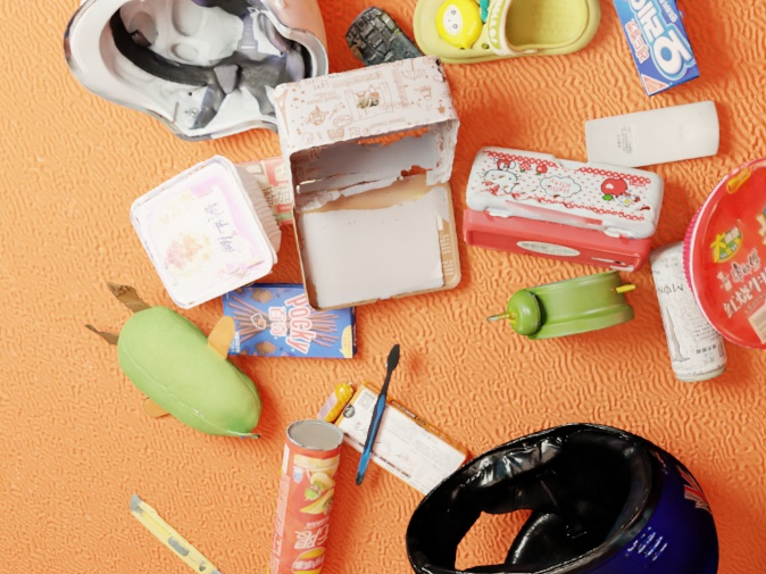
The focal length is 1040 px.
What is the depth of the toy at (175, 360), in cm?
124.1
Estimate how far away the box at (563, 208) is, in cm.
111.1
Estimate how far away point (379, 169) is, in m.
1.04
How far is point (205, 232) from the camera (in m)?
1.14
